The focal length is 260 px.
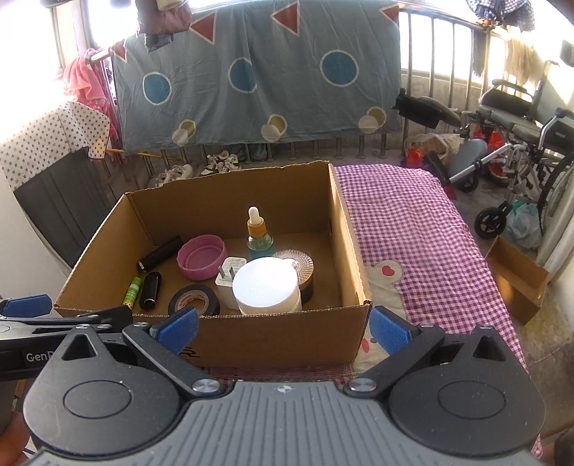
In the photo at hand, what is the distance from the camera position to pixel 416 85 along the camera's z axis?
1.208 meters

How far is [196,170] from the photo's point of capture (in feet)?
5.286

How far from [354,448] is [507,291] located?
965mm

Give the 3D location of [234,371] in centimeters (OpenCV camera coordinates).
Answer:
(-5.1, 12.7, 24.4)

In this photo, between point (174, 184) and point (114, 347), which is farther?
point (174, 184)

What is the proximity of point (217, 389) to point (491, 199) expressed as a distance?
1.571 metres

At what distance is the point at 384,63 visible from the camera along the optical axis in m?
1.110

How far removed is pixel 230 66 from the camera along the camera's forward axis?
46.10 inches

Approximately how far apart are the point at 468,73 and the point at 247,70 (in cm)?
130.4

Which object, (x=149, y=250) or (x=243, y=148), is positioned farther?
(x=243, y=148)

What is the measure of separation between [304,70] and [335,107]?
26.9 centimetres

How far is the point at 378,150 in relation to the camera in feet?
5.018

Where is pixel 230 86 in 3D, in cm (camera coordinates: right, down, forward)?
(-29.7, -85.6, 124.9)

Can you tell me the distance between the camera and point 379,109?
4.243 feet

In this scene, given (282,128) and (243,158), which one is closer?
(282,128)

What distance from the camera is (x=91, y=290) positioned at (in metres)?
0.252

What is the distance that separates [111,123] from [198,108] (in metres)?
0.619

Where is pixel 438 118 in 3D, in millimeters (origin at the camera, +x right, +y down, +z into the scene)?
(632, -519, 884)

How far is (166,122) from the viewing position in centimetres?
138.5

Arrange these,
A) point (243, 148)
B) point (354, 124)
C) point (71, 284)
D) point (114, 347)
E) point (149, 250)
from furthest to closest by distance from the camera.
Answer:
point (243, 148), point (354, 124), point (149, 250), point (71, 284), point (114, 347)

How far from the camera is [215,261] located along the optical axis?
329 millimetres

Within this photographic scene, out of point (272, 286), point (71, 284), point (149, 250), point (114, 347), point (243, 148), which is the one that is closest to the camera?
point (114, 347)
